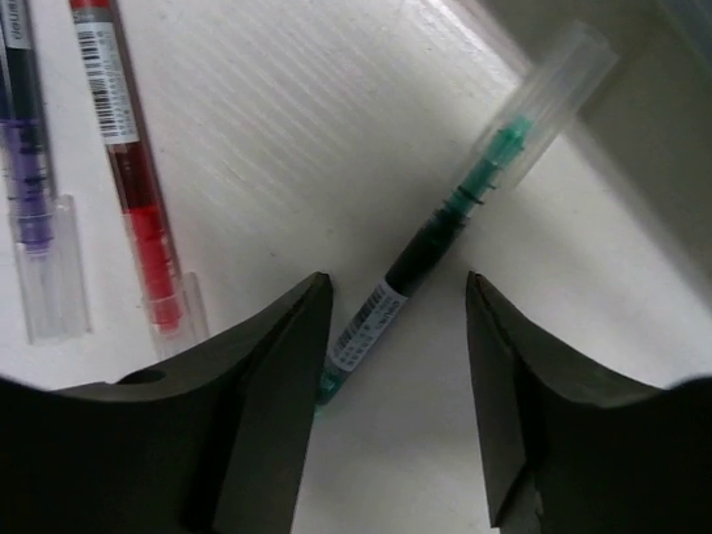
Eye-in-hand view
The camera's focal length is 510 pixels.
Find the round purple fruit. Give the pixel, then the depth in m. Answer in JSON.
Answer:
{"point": null, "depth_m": null}
How much space is there between your fingertips and the dark green pen located at (x=439, y=223) in m? Answer in JSON.
Answer:
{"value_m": 0.024}
